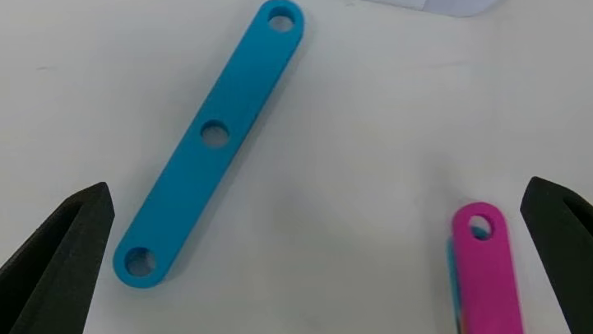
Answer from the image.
the short blue strip seen at x=210, y=140 / the point at x=505, y=60 distance (millimeters): 132
the point at x=217, y=101 depth value (millimeters): 195
the point at x=1, y=238 camera range (millimeters): 177
distance between the point at x=217, y=101 and the point at x=248, y=258 (millimeters): 57
closest to lens, the point at x=95, y=315 or the point at x=505, y=60: point at x=95, y=315
depth reading for the short blue strip seen at x=210, y=140 (millimeters): 195
depth at the point at x=118, y=141 (millimeters): 193
